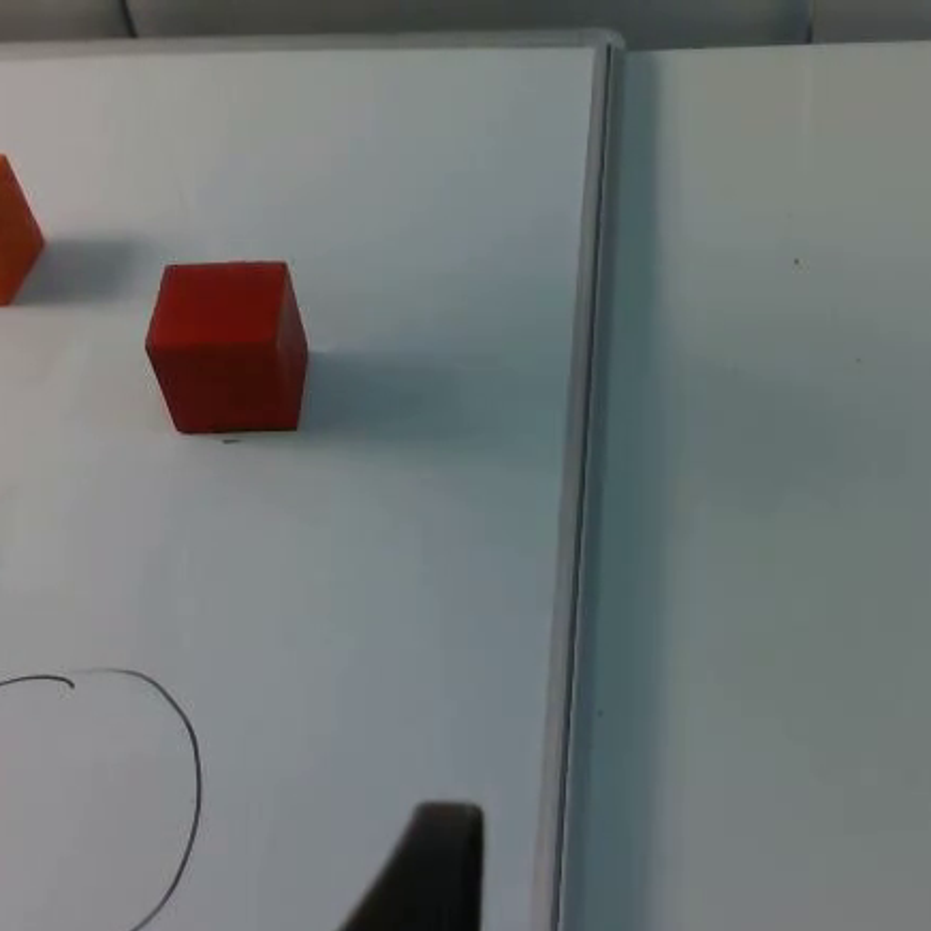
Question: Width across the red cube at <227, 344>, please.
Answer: About 6.8 centimetres, judging by the image.

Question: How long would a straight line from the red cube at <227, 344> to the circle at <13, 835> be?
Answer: About 19.5 centimetres, straight-line.

